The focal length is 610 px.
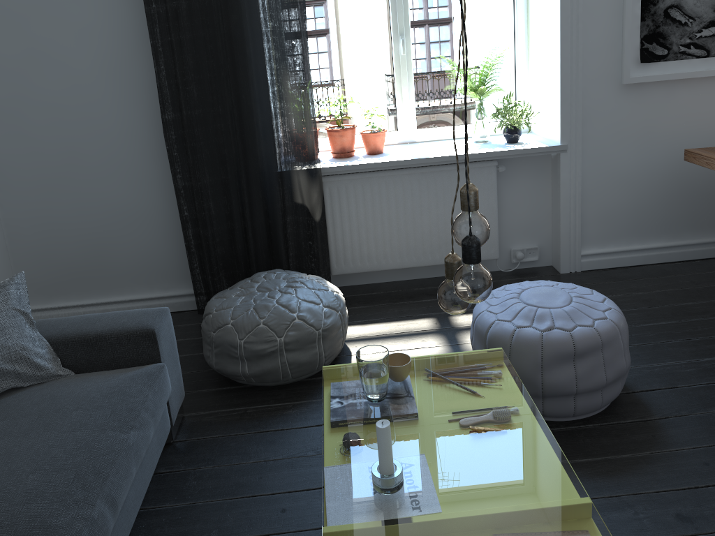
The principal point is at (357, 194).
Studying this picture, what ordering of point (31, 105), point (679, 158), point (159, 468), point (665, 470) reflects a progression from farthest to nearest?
point (679, 158), point (31, 105), point (159, 468), point (665, 470)

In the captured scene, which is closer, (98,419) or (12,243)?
(98,419)

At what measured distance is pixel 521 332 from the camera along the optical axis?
7.39 feet

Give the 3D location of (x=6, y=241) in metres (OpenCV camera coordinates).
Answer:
(-1.95, 0.26, 3.41)

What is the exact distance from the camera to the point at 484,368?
395 inches

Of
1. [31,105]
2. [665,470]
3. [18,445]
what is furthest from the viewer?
[31,105]

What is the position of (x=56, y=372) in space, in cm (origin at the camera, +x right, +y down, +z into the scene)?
(-106, 63, 216)

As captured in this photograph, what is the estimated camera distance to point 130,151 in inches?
131

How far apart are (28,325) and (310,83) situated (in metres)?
1.72

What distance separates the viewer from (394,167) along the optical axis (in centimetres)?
340

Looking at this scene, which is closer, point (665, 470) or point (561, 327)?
point (665, 470)

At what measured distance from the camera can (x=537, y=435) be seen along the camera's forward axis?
366 inches

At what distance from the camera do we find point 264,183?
10.7 feet

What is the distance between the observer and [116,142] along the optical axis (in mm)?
3314

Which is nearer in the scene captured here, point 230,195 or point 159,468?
point 159,468

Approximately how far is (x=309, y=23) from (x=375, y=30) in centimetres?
40

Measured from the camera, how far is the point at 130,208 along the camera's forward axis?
11.2 feet

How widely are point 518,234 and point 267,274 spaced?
62.5 inches

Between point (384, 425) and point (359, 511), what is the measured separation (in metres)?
10.2

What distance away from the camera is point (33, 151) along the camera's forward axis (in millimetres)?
3301

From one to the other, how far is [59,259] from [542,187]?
2.80 m

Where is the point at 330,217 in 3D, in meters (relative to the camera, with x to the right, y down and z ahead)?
(-0.15, 0.13, 3.50)

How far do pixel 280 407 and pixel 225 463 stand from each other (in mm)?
355
